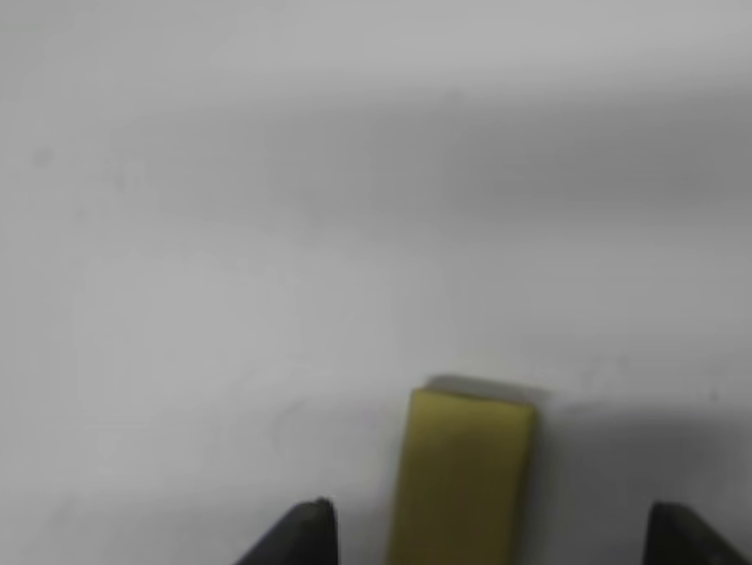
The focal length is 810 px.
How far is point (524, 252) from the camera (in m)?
0.143
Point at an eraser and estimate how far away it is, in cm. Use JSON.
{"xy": [461, 494], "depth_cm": 13.4}
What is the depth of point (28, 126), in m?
0.157
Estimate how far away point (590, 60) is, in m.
0.143
